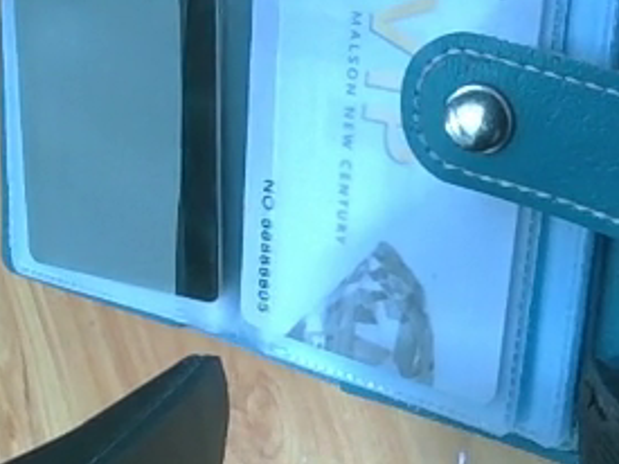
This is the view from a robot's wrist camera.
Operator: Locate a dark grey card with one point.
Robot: (97, 57)
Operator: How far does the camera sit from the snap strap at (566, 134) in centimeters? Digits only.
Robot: 12.3
